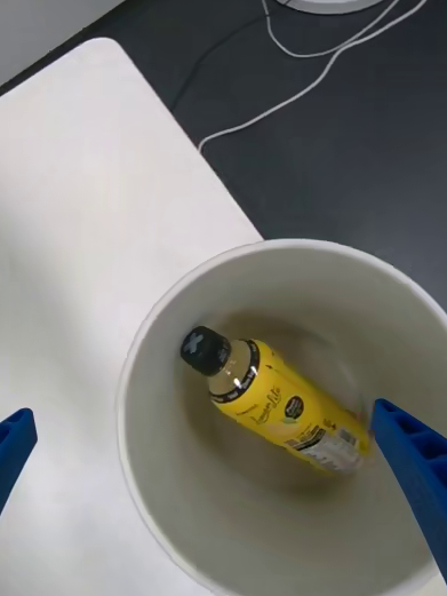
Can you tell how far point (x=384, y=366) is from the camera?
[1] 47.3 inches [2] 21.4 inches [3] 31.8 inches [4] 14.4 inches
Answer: 4
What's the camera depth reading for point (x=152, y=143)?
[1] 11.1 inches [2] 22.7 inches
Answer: 2
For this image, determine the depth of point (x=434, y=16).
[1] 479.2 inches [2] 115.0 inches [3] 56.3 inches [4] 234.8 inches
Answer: 3
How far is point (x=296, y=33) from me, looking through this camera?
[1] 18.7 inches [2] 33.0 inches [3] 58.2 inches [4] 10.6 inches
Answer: 3
